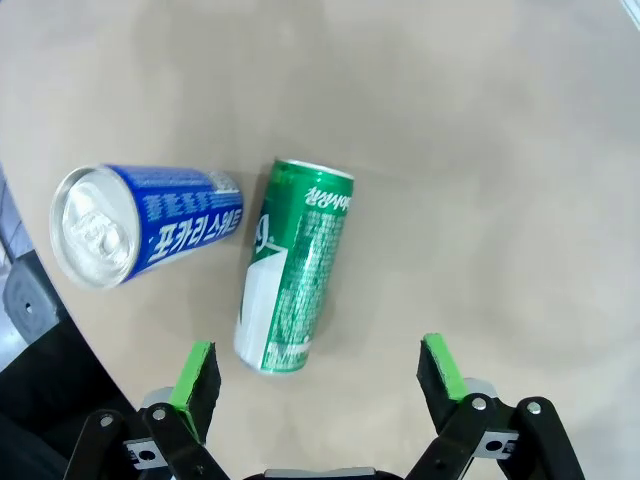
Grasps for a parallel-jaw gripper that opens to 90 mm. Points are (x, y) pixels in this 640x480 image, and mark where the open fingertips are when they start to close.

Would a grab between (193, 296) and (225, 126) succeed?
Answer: No

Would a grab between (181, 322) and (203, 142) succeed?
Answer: No

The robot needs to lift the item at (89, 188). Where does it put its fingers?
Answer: [[119, 143], [143, 297]]

